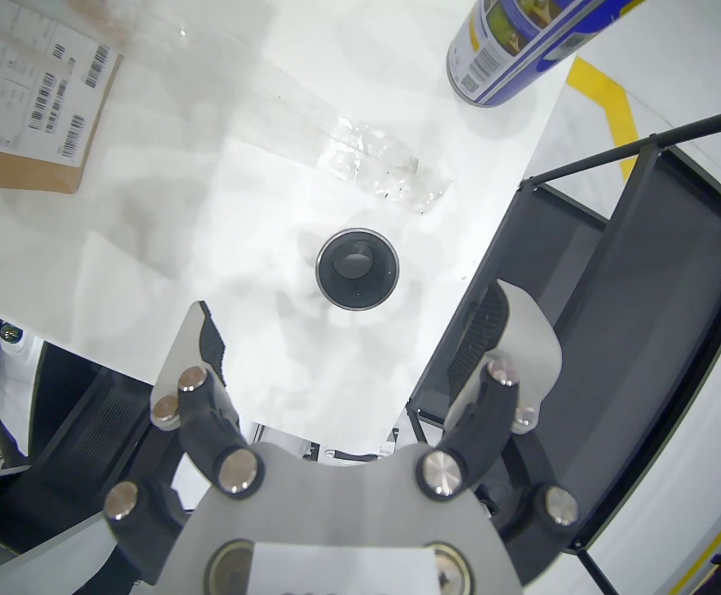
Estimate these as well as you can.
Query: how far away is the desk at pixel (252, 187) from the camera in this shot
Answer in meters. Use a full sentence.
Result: The z-distance from the camera to the desk at pixel (252, 187) is 0.217 meters.
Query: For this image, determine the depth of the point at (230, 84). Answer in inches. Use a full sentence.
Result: The point at (230, 84) has a depth from the camera of 7.9 inches.
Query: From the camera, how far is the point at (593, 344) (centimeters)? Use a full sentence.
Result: Along the camera's viewing axis, the point at (593, 344) is 46.7 centimeters out.
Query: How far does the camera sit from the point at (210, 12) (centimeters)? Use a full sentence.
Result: From where the picture was taken, the point at (210, 12) is about 18.9 centimeters away.
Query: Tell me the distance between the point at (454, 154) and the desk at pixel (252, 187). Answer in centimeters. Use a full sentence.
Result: The real-world distance between the point at (454, 154) and the desk at pixel (252, 187) is approximately 16.6 centimeters.
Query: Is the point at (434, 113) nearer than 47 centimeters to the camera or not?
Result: Yes
